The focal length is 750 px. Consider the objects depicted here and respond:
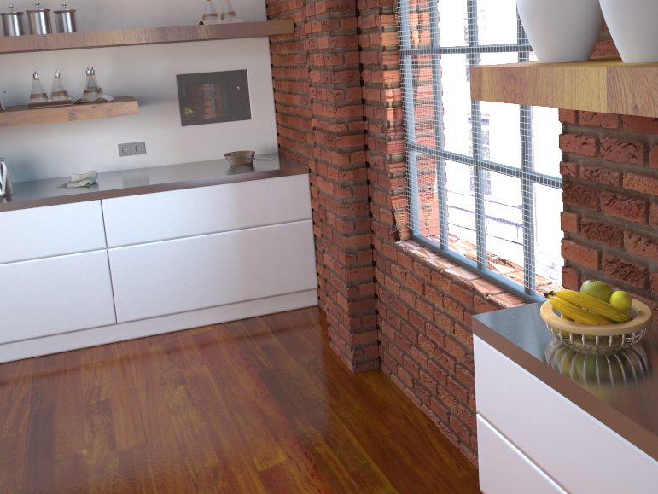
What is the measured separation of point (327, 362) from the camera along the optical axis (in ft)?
12.5

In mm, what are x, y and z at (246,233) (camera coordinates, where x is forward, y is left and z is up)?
(4360, 477, 82)

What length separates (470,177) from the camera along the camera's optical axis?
8.28m

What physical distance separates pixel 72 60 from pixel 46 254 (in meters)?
1.26

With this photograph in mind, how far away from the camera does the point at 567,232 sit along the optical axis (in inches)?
79.7

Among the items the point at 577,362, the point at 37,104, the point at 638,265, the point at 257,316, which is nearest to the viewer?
the point at 577,362

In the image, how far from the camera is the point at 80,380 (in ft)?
12.6

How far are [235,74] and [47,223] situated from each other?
1.56 metres

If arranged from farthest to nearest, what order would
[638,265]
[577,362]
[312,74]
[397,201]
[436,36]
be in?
[312,74]
[397,201]
[436,36]
[638,265]
[577,362]

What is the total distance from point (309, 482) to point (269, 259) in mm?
1829

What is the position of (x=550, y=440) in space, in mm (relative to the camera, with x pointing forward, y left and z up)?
(1614, -468, -406)

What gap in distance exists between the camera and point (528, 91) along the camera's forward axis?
146 cm

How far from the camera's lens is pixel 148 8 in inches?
180

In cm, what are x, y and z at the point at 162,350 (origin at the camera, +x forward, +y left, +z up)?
(413, 89, -55)

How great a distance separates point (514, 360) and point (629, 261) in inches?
15.3

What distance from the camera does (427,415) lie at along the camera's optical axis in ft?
10.5

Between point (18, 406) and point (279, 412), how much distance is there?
126cm

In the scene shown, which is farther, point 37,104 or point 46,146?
point 46,146

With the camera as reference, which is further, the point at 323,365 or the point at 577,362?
the point at 323,365

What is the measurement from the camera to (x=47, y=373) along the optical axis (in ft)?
13.0

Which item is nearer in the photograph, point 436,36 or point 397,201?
point 436,36

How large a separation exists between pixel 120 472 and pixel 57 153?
2343 mm

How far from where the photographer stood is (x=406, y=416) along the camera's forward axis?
3214mm
